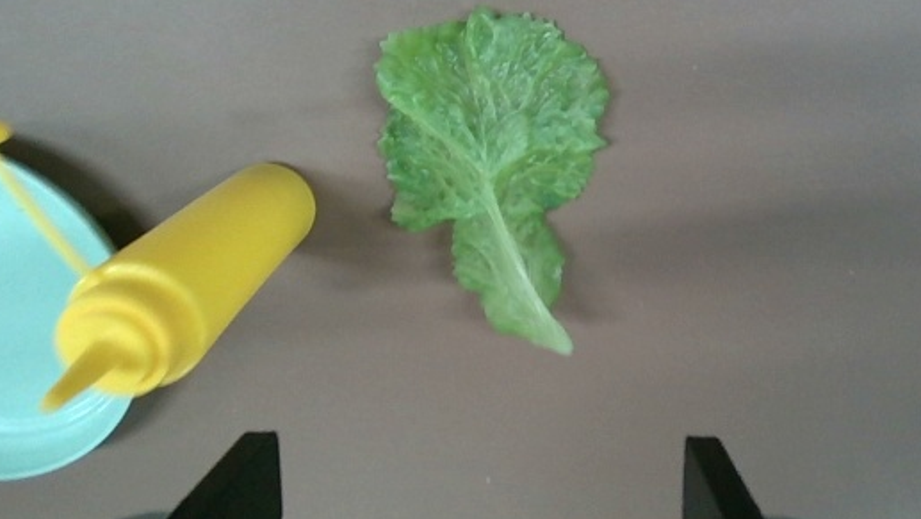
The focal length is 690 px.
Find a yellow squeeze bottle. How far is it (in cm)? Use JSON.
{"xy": [146, 313], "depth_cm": 22.2}
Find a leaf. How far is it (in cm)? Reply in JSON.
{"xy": [490, 140], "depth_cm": 33.6}
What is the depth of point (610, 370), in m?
0.396
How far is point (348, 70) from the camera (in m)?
0.345
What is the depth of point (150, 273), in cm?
23.2
